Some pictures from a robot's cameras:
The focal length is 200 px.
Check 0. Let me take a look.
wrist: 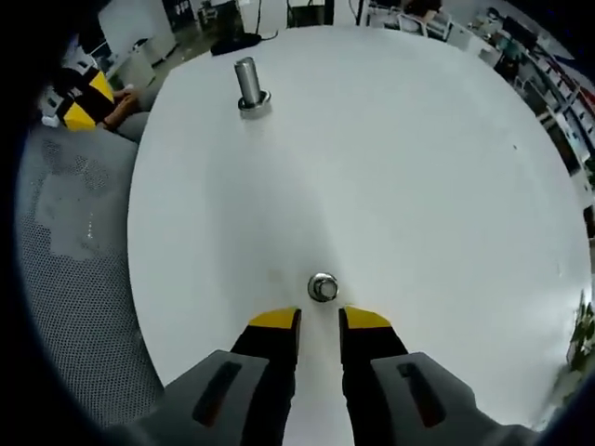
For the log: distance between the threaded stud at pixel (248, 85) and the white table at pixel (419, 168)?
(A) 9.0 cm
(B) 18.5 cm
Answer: (B)
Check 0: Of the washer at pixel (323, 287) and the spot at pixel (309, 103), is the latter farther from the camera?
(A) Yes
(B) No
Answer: (A)
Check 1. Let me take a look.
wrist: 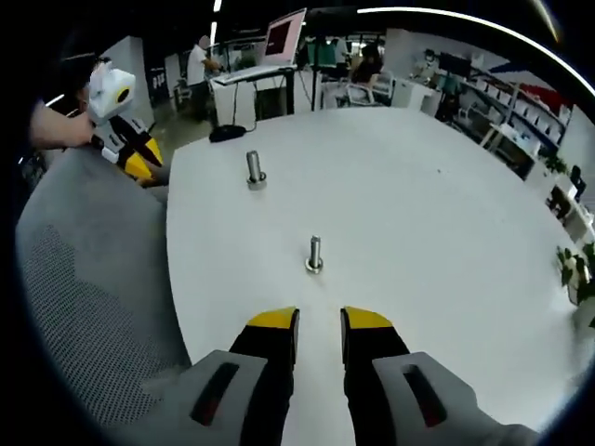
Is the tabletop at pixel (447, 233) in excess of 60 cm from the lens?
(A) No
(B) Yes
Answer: (A)
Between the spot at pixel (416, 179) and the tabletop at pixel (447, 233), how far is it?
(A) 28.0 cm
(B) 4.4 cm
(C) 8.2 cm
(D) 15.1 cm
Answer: (D)
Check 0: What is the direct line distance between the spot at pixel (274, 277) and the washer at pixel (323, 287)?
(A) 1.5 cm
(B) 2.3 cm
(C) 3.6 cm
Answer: (C)
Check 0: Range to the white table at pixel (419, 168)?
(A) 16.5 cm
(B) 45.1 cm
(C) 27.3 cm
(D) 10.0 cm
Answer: (A)
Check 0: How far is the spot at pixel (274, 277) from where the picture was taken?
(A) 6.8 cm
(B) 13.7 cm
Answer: (B)
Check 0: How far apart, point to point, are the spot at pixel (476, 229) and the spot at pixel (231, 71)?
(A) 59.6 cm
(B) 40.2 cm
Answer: (B)
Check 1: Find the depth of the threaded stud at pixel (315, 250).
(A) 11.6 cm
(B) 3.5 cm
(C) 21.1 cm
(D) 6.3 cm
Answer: (C)
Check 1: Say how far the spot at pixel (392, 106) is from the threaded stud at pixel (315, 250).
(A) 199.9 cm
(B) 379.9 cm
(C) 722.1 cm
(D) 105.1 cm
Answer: (B)
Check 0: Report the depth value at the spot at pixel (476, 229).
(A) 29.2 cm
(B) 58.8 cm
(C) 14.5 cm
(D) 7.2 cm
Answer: (C)
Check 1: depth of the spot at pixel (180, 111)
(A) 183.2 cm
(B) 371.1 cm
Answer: (B)
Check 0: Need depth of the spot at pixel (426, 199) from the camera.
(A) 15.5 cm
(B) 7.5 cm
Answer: (A)
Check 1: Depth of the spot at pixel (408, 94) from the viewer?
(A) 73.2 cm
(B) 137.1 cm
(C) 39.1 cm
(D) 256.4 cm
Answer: (D)
